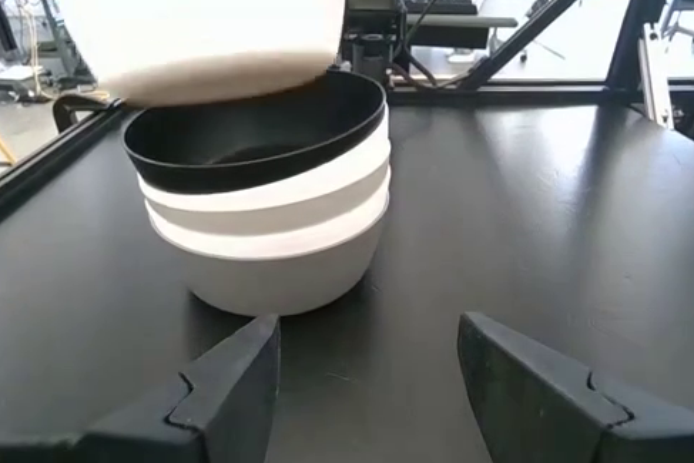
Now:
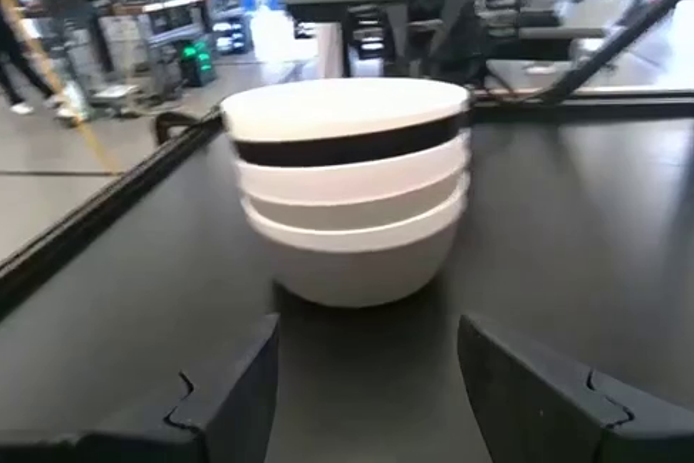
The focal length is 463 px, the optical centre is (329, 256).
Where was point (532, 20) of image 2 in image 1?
[452, 8]
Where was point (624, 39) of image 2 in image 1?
[534, 29]
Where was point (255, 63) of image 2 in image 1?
hidden
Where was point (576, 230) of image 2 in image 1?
[491, 213]
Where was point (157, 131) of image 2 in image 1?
[55, 116]
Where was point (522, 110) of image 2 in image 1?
[440, 95]
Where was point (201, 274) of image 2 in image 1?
[107, 271]
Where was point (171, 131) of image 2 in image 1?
[75, 116]
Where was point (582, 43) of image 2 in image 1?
[497, 32]
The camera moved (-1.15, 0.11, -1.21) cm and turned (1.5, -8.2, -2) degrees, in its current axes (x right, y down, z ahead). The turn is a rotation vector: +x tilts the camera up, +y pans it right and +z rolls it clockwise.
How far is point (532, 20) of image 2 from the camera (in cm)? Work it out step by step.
In image 1: (452, 8)
Lens distortion: small
Corrected for the turn = (452, 8) rotated by (-1.5, 8.2, 2) degrees = (533, 17)
Disparity in y = 17 - 20 = -3 px, too small to triangulate
Depth by eye: about 99.6 cm
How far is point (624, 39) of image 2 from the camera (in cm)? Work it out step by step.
In image 1: (534, 29)
Lens distortion: small
Corrected for the turn = (534, 29) rotated by (-1.5, 8.2, 2) degrees = (624, 35)
Disparity in y = 35 - 39 = -4 px, too small to triangulate
Depth by eye: about 61.2 cm
